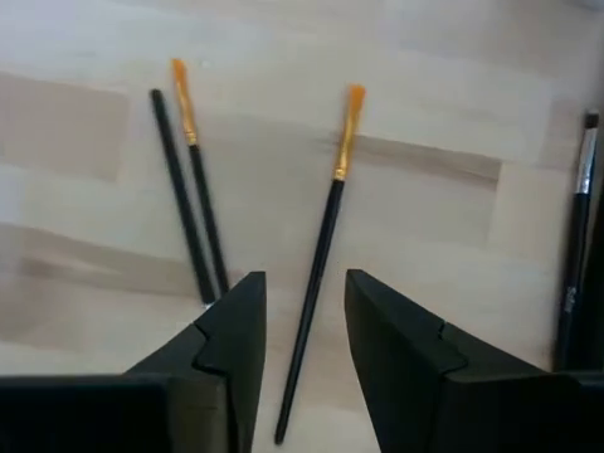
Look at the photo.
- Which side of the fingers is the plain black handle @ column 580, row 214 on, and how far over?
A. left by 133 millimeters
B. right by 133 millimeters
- B
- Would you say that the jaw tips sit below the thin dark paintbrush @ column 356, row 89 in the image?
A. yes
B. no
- A
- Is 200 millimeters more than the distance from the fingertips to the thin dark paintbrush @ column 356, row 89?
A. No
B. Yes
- B
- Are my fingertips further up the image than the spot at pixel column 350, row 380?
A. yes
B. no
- A
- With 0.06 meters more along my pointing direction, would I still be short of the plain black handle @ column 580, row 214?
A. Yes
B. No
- A
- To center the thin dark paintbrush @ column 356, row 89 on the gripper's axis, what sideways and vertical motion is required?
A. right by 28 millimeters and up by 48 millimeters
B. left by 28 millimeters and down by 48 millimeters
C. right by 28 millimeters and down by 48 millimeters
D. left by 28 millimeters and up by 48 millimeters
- A
